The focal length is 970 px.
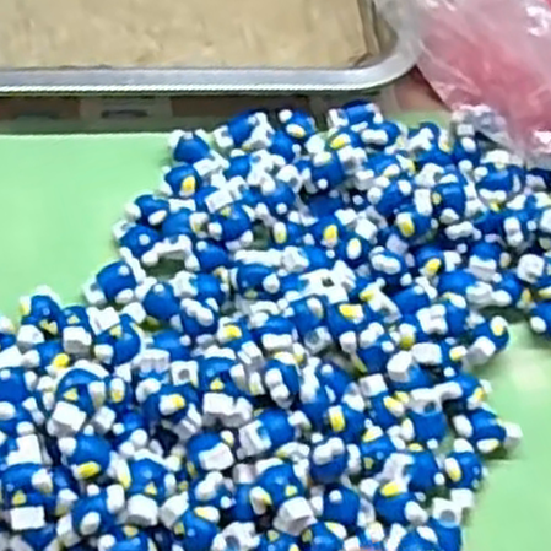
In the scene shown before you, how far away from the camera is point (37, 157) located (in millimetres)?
371

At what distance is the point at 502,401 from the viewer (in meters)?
0.346

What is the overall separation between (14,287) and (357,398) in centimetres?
12.6

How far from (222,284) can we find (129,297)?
1.34 inches

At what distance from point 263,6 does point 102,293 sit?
16.2 centimetres

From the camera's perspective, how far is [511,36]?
0.370m

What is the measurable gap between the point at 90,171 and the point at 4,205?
0.115ft

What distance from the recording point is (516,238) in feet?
1.185

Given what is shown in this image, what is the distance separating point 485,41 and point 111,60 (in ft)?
0.499

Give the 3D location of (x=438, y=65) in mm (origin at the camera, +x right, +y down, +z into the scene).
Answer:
(65, -84, 385)

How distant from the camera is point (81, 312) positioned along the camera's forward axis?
1.062 ft

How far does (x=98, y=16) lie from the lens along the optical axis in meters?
0.408

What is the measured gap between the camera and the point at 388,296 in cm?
34.8

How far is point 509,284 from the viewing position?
358mm

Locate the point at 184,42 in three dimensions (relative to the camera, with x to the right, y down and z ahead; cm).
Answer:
(-3.9, -10.0, 40.7)

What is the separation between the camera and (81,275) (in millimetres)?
345

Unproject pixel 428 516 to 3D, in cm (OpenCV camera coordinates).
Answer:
(4.7, 7.4, 31.1)
